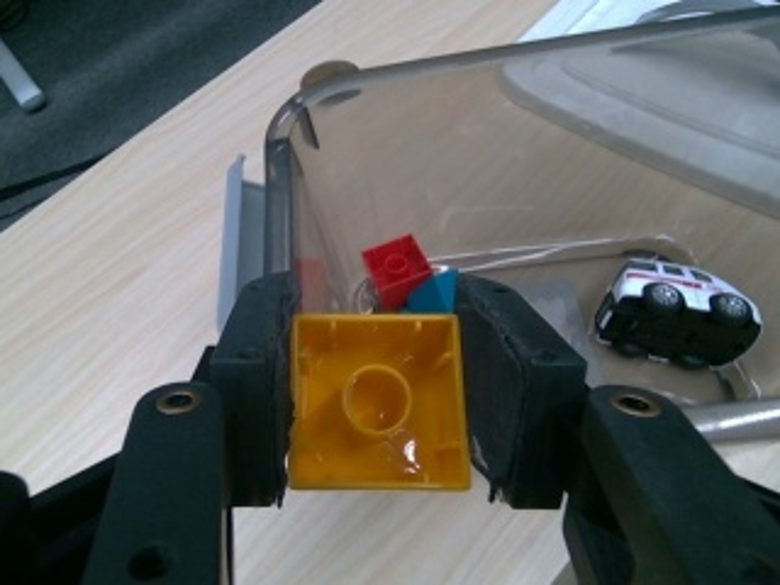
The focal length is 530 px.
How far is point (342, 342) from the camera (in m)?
0.102
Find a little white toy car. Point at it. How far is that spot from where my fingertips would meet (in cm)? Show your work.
Where the fingertips would meet: at (373, 328), depth ≈ 11.4 cm
Little white toy car: at (676, 315), depth ≈ 24.3 cm
Forward = object depth - fingertip depth = 24.3 - 11.4 = 12.9 cm
Right of the fingertips ≈ 15.1 cm
Down from the fingertips ≈ 0.3 cm
Distance = √(forward² + right² + down²) = √(12.9² + 15.1² + 0.3²) = 19.9 cm
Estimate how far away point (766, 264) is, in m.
0.291
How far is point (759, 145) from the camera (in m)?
0.316
